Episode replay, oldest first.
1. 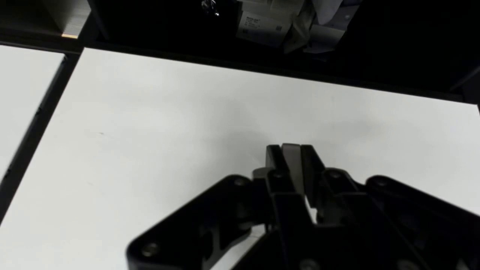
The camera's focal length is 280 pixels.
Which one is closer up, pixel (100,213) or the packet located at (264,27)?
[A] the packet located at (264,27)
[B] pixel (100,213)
[B]
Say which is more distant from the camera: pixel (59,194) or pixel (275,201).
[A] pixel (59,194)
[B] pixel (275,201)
[A]
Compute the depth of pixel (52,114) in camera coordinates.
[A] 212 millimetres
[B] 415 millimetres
[A]
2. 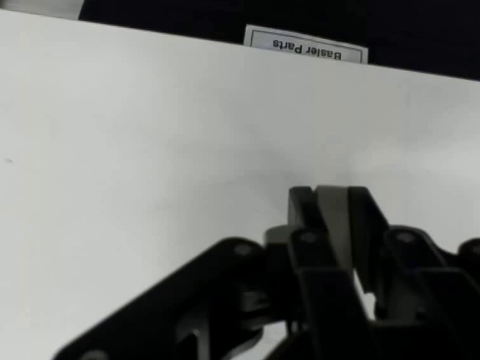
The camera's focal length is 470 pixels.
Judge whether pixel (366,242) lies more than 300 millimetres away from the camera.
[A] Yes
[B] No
[B]
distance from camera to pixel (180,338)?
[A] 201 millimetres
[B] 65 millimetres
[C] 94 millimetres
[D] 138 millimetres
[C]
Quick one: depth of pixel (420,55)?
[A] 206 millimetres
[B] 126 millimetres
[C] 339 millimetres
[C]
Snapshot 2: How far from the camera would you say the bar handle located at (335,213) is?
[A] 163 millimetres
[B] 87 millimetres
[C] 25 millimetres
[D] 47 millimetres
[A]
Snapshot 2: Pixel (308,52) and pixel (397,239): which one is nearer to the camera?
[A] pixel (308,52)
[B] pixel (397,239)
[B]
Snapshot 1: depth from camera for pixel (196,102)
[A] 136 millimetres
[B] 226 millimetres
[B]
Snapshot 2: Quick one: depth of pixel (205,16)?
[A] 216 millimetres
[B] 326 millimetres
[B]
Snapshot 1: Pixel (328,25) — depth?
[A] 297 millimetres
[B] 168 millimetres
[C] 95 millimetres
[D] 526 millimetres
[D]
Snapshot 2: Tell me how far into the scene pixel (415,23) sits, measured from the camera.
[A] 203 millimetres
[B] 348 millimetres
[B]
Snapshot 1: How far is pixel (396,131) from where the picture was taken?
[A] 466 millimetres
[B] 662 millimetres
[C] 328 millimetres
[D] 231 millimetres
[D]
